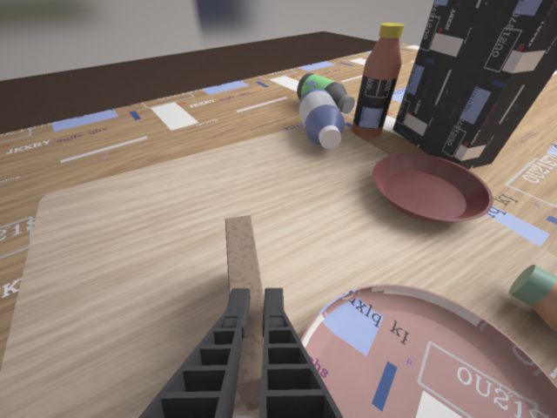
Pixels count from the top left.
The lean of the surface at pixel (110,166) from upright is 90°.
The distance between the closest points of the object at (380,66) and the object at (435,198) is 92mm.
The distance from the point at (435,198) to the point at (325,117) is 179mm.
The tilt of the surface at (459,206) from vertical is 90°.
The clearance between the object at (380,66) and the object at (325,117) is 31mm.
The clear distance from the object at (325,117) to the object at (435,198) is 63mm.
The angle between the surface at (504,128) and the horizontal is 90°.
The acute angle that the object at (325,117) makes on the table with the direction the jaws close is 86°.
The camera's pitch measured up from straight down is 46°.
